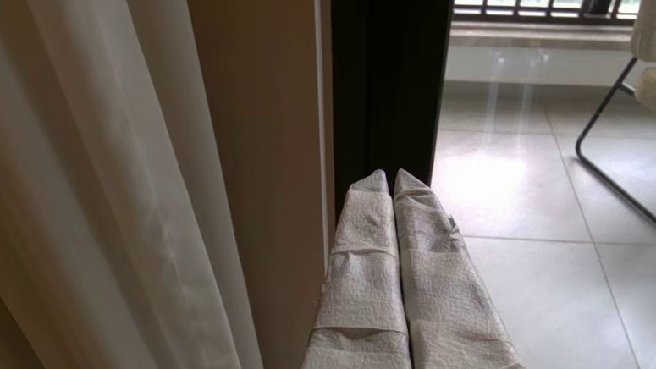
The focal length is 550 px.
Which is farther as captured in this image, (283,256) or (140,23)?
(283,256)

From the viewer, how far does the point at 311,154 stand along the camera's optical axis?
531 millimetres

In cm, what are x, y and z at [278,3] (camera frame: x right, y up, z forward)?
(-3.7, 14.0, 44.4)

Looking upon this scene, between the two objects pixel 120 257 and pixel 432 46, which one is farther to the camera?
pixel 432 46

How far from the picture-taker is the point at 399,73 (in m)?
0.621

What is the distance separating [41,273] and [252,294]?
292mm

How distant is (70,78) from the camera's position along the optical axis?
0.348 metres

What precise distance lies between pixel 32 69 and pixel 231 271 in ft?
0.896

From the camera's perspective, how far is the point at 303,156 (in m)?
0.531

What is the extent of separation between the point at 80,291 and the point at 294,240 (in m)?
0.239

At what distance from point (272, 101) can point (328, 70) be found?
94 millimetres

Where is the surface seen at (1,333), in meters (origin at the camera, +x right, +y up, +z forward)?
(-0.315, -0.145, 0.531)

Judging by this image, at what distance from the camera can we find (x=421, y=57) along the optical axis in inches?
24.04

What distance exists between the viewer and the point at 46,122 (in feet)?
1.176

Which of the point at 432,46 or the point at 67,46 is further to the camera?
the point at 432,46

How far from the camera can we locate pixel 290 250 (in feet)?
2.003

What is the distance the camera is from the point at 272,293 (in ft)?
2.145

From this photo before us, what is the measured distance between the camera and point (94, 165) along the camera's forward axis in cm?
38.5

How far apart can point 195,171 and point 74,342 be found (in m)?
0.167

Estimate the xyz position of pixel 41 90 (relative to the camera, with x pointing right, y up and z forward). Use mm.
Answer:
(-174, 56, 347)

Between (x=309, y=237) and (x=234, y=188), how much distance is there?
9.8 centimetres
